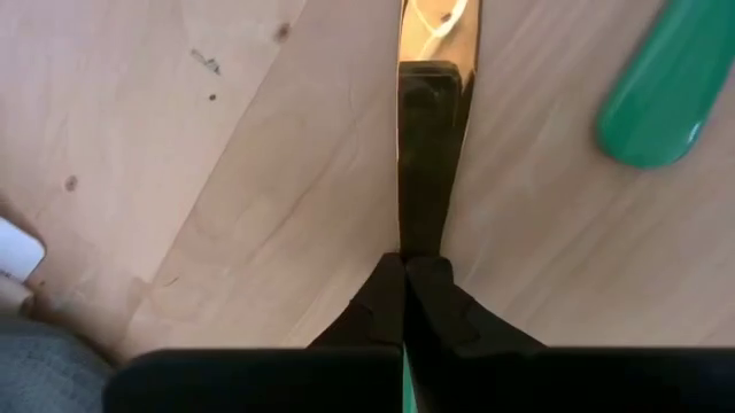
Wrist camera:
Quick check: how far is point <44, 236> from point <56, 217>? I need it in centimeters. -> 1.0 cm.
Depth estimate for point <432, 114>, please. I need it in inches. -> 3.7 in.
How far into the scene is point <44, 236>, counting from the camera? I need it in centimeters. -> 12.6 cm.
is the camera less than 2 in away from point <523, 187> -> Nope.
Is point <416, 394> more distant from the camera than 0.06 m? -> Yep.
